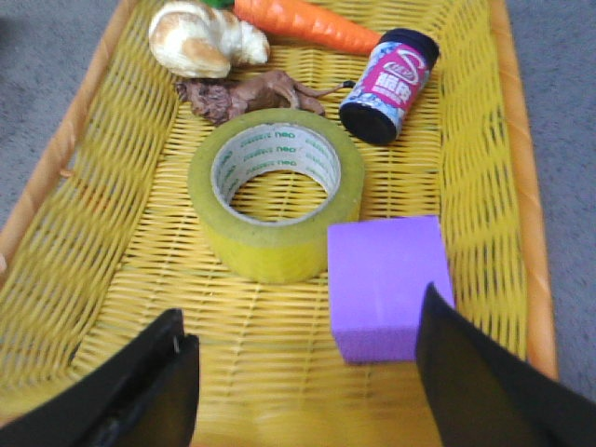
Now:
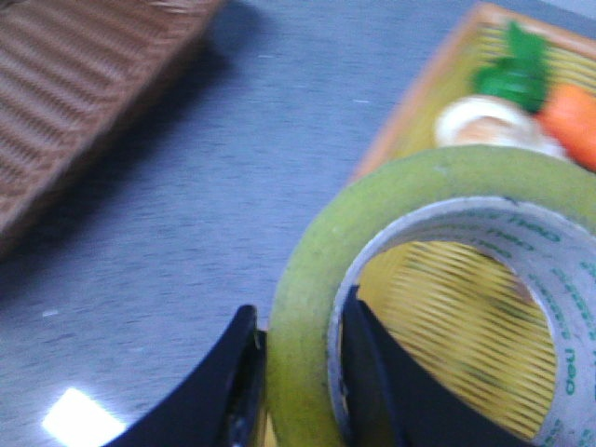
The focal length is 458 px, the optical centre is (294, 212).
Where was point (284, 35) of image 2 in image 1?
[30, 29]
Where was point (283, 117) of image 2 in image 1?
[42, 89]
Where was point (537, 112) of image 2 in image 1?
[229, 6]
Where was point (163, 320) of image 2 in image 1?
out of view
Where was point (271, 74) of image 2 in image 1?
[24, 61]
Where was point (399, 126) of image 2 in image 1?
[110, 42]
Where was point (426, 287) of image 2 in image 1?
[188, 166]
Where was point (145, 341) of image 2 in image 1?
out of view
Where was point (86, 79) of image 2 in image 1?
out of view
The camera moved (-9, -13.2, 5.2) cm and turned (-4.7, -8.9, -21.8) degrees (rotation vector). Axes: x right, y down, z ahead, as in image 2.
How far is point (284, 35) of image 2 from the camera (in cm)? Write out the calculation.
In image 1: (30, 29)
Lens distortion: small
With the camera's turn undone = (30, 29) rotated by (4.7, 8.9, 21.8) degrees = (196, -74)
Disparity in y = -74 - 35 = -109 px
Pixels from centre = -74 - 212 = -286 px
Depth = (focal length * move down - pixels from centre * move ahead) / disparity = (458 * (-13.2) - (-286) * 5.2) / (-109) = (-6045.6 - (-1487.2)) / (-109) = -4558.4 / (-109) = 41.8 cm
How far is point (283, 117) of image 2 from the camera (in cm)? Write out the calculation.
In image 1: (42, 89)
Lens distortion: small
With the camera's turn undone = (42, 89) rotated by (4.7, 8.9, 21.8) degrees = (187, -13)
Disparity in y = -13 - 117 = -130 px
Pixels from centre = -13 - 212 = -225 px
Depth = (focal length * move down - pixels from centre * move ahead) / disparity = (458 * (-13.2) - (-225) * 5.2) / (-130) = (-6045.6 - (-1170)) / (-130) = -4875.6 / (-130) = 37.5 cm
